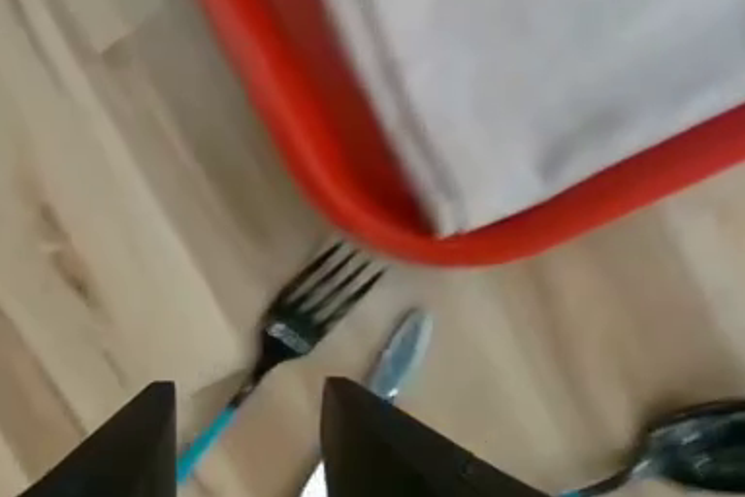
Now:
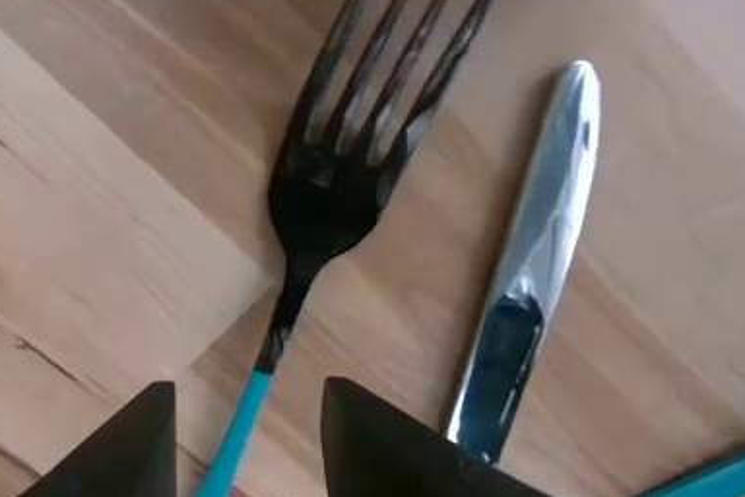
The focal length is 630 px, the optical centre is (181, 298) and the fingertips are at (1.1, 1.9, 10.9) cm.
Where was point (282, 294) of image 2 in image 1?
[253, 371]
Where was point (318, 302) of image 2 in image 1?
[270, 381]
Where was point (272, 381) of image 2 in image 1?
[235, 414]
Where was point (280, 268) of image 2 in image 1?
[256, 358]
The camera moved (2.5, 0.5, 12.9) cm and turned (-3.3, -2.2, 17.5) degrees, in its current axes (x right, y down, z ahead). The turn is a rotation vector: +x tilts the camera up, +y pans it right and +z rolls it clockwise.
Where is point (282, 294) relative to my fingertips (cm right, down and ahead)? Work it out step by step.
Same point in image 1: (253, 371)
Lens distortion: small
With the camera's turn undone = (253, 371) rotated by (3.3, 2.2, -17.5) degrees = (290, 307)
Parallax in y = 307 - 294 = 13 px
Pixels from centre = 307 - 298 = 9 px
Depth = (focal length × move down - pixels from centre × move ahead) / parallax = (630 × 0.5 - 9 × 12.9) / 13 = (315 - 116.1) / 13 = 198.9 / 13 = 15.3 cm
Right of the camera = (x - centre x) × depth / focal length = (282 - 181) × 15.3 / 630 = 2.5 cm
Down from the camera = (y - centre y) × depth / focal length = (294 - 298) × 15.3 / 630 = -0.1 cm
From the fingertips = (right, down, depth) - fingertips = (2.5, -0.1, 15.3) - (1.1, 1.9, 10.9) = (1.4, -2.0, 4.4) cm
Between the fingers? no
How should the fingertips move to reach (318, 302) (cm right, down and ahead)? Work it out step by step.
Same point in image 1: (270, 381)
Lens distortion: small
With the camera's turn undone = (270, 381) rotated by (3.3, 2.2, -17.5) degrees = (309, 311)
Parallax in x = 309 - 318 = -9 px, too small to triangulate
Depth by eye ≈ 14.9 cm
Right of the camera = (x - centre x) × depth / focal length = (318 - 181) × 14.9 / 630 = 3.2 cm
Down from the camera = (y - centre y) × depth / focal length = (302 - 298) × 14.9 / 630 = 0.1 cm
From the fingertips = (right, down, depth) - fingertips = (3.2, 0.1, 14.9) - (1.1, 1.9, 10.9) = (2.1, -1.8, 4.0) cm
Between the fingers? no
